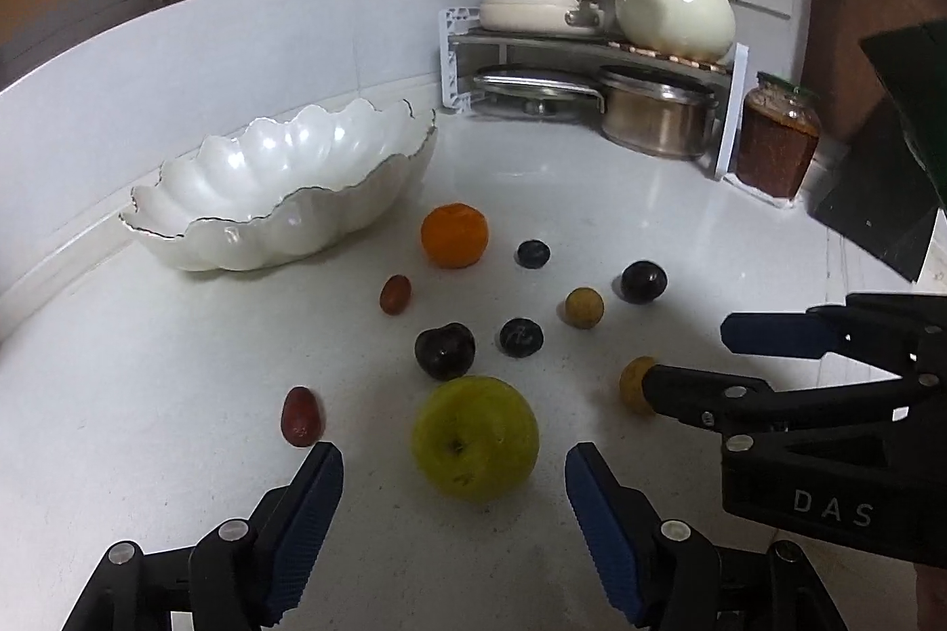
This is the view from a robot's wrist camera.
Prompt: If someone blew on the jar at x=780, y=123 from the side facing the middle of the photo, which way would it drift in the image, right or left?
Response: Right.

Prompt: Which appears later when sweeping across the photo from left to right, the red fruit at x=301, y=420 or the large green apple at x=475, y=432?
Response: The large green apple.

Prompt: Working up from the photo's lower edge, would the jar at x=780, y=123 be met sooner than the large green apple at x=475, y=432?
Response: No.

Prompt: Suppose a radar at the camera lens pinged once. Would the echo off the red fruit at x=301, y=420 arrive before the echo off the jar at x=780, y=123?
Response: Yes.

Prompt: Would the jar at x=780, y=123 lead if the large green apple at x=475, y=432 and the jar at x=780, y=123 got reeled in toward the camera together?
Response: No.

